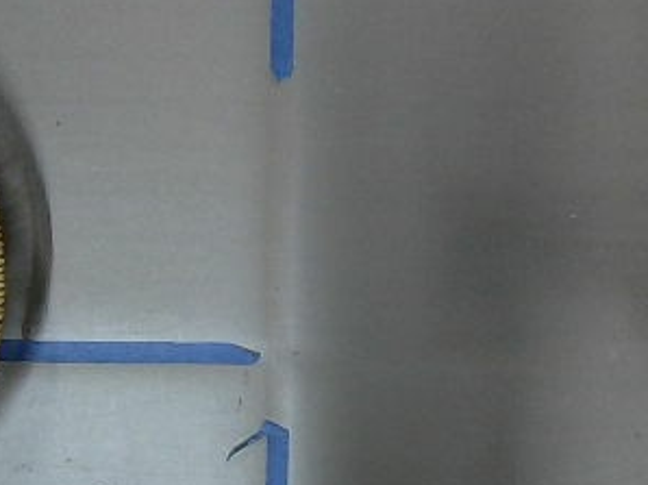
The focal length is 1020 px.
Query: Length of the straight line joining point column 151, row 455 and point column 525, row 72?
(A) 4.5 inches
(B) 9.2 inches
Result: B
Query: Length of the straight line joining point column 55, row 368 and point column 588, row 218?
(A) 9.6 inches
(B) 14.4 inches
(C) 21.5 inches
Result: A
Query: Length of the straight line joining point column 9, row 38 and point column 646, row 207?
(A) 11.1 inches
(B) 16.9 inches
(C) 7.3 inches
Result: A
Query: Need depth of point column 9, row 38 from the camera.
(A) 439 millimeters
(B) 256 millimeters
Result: A
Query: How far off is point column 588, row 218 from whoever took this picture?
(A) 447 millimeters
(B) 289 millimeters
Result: A
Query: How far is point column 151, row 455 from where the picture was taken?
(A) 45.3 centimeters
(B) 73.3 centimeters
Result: A
